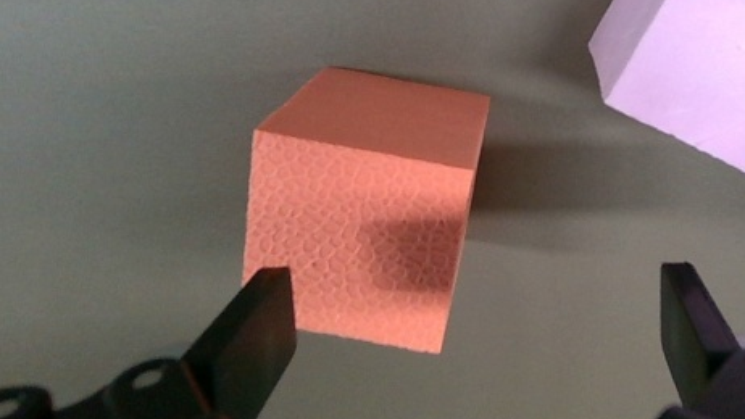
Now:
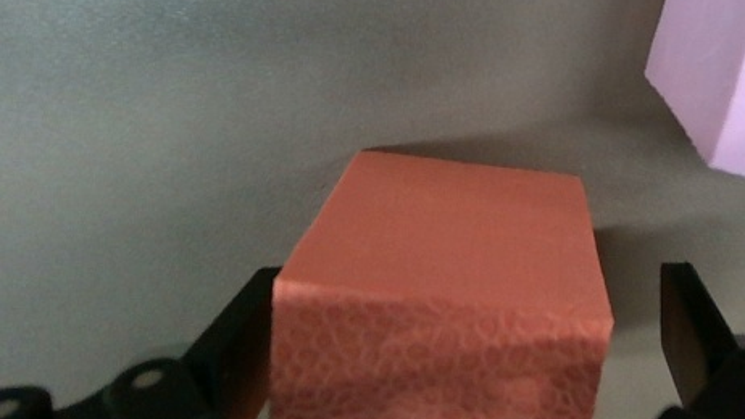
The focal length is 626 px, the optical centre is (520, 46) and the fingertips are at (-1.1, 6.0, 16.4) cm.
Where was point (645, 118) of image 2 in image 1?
[583, 75]
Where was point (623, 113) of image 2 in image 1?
[568, 69]
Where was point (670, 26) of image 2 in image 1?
[612, 12]
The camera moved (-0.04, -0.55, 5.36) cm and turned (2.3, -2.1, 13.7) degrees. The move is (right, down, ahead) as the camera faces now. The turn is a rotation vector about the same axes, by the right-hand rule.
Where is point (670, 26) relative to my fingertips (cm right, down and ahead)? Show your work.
In image 1: (612, 12)
Lens distortion: small
With the camera's turn undone = (612, 12) rotated by (-2.3, 2.1, -13.7) degrees = (627, 13)
Shift in x = 627 - 670 = -43 px
Pixels from centre = 627 - 520 = 107 px
Depth = (focal length * move right - pixels from centre * move ahead) / shift = (626 * (-0.04) - 107 * 5.36) / (-43) = (-25.04 - 573.52) / (-43) = -598.56 / (-43) = 13.9 cm
Right of the camera = (x - centre x) * depth / focal length = (670 - 520) * 13.9 / 626 = 3.3 cm
Down from the camera = (y - centre y) * depth / focal length = (26 - 46) * 13.9 / 626 = -0.4 cm
Offset = (right, down, depth) - fingertips = (3.3, -0.4, 13.9) - (-1.1, 6.0, 16.4) = (4.4, -6.4, -2.5) cm
Between the fingers? no
